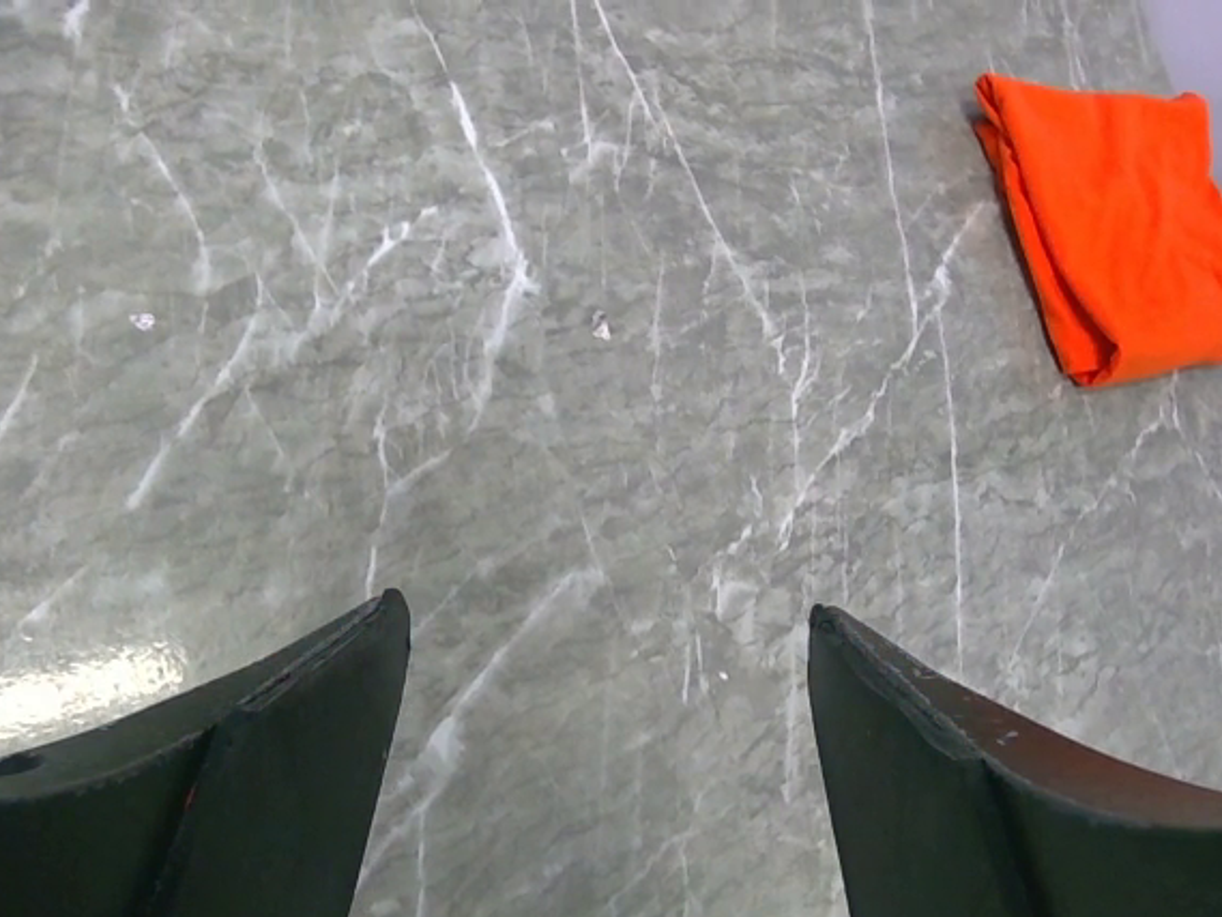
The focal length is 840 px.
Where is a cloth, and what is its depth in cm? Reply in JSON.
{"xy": [1154, 284], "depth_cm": 54.4}
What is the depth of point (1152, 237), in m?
0.559
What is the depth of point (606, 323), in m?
0.375
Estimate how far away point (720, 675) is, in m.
0.357
